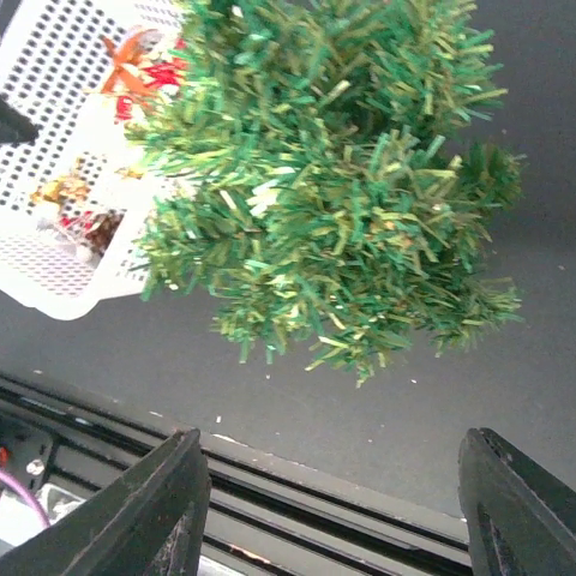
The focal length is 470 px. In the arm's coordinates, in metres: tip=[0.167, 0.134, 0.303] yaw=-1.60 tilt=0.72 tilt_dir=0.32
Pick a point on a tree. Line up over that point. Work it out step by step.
Tree: at (323, 213)
Spot straight below the gripper: (443, 407)
Offset right in the picture ≈ -0.017 m
Offset up in the picture ≈ 0.073 m
Picture right, in the arm's axes = (cos(yaw), sin(yaw)) = (cos(-1.60), sin(-1.60)) = (-0.029, -1.000)
Picture up, in the arm's axes = (-sin(yaw), cos(yaw)) = (1.000, -0.029)
Move = offset right × picture right + offset up × picture up = -0.017 × (-0.029, -1.000) + 0.073 × (1.000, -0.029) = (0.073, 0.015) m
Goal = tip + move = (0.167, 0.134) + (0.073, 0.015) = (0.240, 0.149) m
Length of the move = √(0.073² + 0.015²) = 0.075 m
Lined up already (within 0.02 m)? 0.075 ≥ 0.02, so no
